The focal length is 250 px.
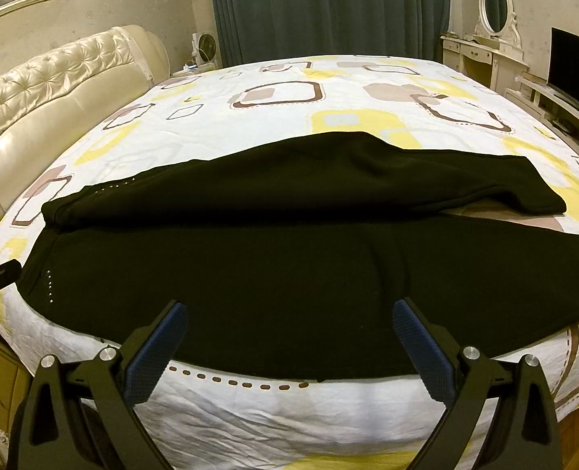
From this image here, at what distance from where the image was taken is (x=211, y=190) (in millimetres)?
251

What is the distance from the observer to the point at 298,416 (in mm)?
131

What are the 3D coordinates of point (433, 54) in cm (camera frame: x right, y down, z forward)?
(168.4, -210.5, 198.5)

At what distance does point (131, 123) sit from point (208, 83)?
42.3 cm

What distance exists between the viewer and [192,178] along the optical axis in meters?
0.257

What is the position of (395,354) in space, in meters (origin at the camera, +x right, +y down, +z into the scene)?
(0.072, 0.082, 0.145)

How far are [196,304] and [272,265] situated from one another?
2.85 inches

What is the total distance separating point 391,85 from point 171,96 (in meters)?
0.908

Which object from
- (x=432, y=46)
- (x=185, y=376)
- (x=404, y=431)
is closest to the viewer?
(x=404, y=431)

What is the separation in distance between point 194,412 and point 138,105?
128.3 cm

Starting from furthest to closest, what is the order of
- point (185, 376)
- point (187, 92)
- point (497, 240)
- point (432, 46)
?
1. point (432, 46)
2. point (187, 92)
3. point (497, 240)
4. point (185, 376)

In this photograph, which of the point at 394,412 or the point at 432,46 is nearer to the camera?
the point at 394,412

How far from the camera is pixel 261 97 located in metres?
0.605

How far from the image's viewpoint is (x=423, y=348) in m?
0.078

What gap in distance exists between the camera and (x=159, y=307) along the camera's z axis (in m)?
0.191

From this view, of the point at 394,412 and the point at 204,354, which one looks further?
the point at 204,354

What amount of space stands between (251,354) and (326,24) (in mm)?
2998

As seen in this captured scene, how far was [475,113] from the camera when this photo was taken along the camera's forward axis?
0.438 meters

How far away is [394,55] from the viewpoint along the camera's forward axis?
2.115m

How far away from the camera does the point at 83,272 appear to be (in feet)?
0.730

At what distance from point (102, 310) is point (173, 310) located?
170 millimetres

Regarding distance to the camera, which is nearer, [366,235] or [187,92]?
[366,235]

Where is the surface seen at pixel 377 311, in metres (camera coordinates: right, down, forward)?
(0.063, 0.056, 0.168)
